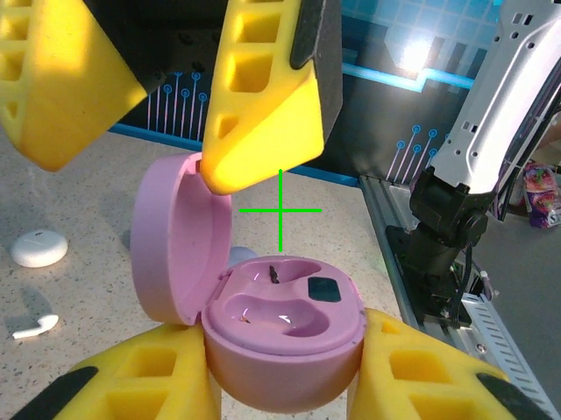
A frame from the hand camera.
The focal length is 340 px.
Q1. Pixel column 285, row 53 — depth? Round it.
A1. 0.08 meters

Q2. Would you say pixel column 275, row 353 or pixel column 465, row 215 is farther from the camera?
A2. pixel column 465, row 215

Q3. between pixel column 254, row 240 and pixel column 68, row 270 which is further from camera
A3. pixel column 254, row 240

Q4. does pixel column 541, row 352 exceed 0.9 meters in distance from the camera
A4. no

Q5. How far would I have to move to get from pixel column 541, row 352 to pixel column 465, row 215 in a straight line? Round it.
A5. 0.19 meters

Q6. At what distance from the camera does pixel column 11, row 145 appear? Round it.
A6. 0.54 meters

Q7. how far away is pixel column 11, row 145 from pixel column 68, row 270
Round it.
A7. 0.33 meters

